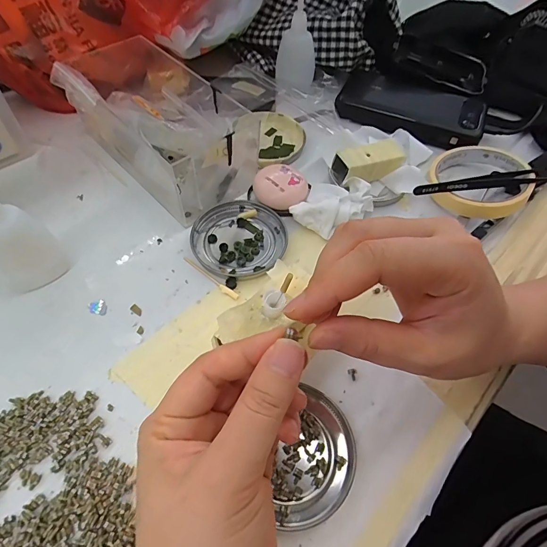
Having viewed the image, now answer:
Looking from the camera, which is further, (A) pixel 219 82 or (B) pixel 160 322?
(A) pixel 219 82

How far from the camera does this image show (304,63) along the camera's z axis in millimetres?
417

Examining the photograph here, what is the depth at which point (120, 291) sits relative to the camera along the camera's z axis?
0.941 feet

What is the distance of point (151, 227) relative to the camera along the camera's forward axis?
32.1 cm

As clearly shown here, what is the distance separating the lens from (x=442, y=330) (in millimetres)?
167

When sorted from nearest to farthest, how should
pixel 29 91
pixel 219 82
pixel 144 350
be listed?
pixel 144 350
pixel 29 91
pixel 219 82

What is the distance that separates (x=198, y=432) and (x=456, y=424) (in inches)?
6.88

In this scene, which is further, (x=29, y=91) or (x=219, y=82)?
(x=219, y=82)

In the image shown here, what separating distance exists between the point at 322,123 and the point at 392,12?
16.4 centimetres

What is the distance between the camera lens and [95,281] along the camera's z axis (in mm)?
290

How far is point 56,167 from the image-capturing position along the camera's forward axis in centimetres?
35.7

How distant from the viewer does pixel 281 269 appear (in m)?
0.265

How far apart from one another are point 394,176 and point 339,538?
29.1cm

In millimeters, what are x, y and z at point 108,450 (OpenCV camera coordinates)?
(-101, 108, 225)

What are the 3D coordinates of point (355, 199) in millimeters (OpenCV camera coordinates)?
(73, -65, 326)

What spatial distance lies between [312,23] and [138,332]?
14.65 inches

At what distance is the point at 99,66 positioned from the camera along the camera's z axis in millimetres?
376

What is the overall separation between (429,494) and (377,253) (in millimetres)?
169

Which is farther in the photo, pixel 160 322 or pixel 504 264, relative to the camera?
pixel 504 264

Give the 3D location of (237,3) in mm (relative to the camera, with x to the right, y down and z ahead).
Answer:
(-38, -286, 391)

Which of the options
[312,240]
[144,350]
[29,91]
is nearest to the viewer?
[144,350]

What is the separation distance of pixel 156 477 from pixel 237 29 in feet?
1.437

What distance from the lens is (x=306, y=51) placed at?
412mm
